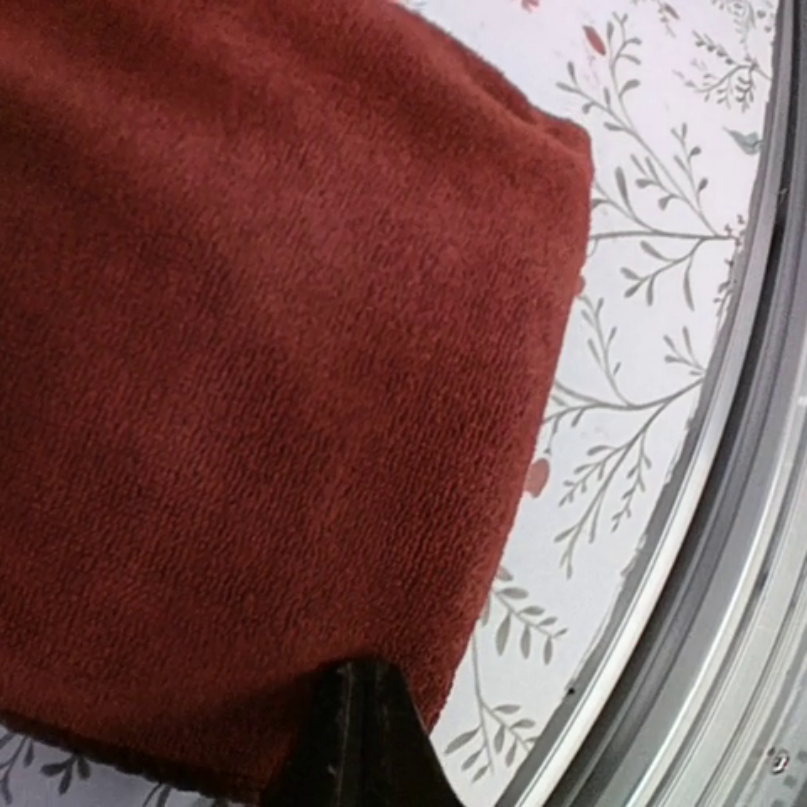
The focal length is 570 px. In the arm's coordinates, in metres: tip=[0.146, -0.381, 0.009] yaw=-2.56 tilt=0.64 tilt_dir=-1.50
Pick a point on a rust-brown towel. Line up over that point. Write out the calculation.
Rust-brown towel: pixel (204, 278)
Spot straight below the gripper: (362, 685)
Error right in the picture ≈ -0.029 m
Error up in the picture ≈ 0.069 m
Picture right, in the arm's axes = (cos(yaw), sin(yaw)) = (cos(-2.56), sin(-2.56)) = (-0.836, -0.549)
Picture up, in the arm's axes = (-sin(yaw), cos(yaw)) = (0.549, -0.836)
Move = error right · picture right + error up · picture up = -0.029 · (-0.836, -0.549) + 0.069 · (0.549, -0.836) = (0.062, -0.042) m
Target = tip + move = (0.146, -0.381) + (0.062, -0.042) = (0.208, -0.423) m
Distance to move = √(0.062² + (-0.042)²) = 0.075 m
Lined up before the move (within 0.02 m)? 0.075 ≥ 0.02, so no
